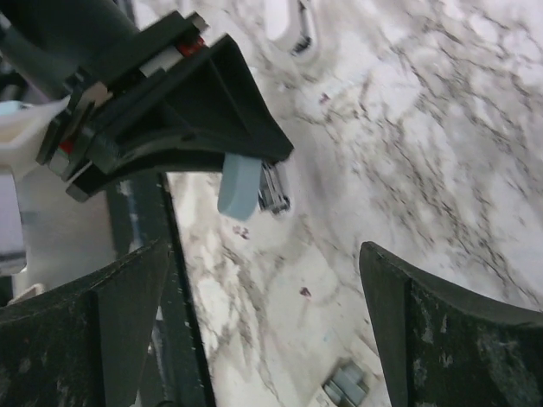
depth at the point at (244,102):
20.2 cm
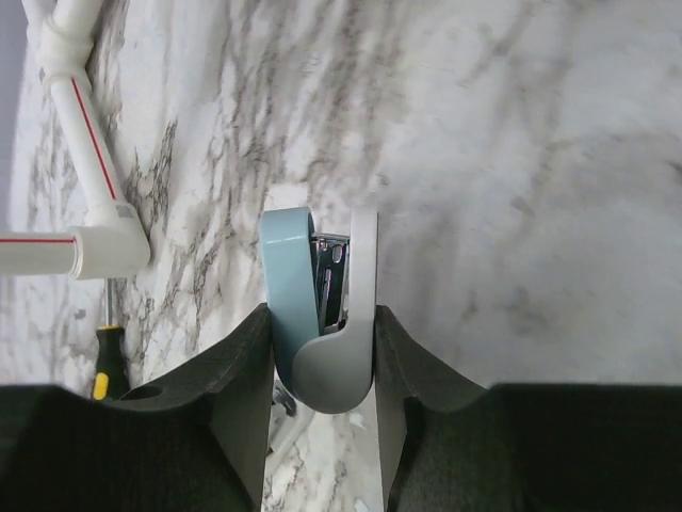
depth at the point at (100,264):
25.6 cm
